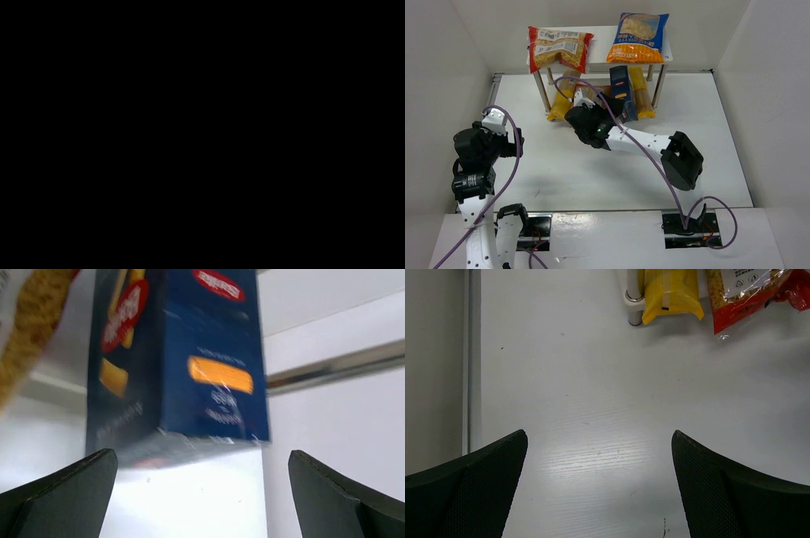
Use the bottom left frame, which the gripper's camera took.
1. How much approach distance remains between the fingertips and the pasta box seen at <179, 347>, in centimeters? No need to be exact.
roughly 5 cm
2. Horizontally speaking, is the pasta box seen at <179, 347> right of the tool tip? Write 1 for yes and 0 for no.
0
